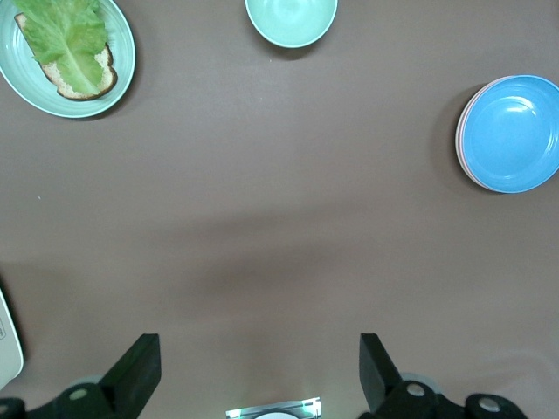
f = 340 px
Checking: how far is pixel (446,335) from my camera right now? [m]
0.692 metres.
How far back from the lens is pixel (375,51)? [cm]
56.0 centimetres.
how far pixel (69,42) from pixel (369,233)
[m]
0.569 metres.
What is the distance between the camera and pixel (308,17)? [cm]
51.9 centimetres.
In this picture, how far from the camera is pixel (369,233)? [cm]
62.8 centimetres.
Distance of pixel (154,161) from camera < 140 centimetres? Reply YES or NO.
YES.
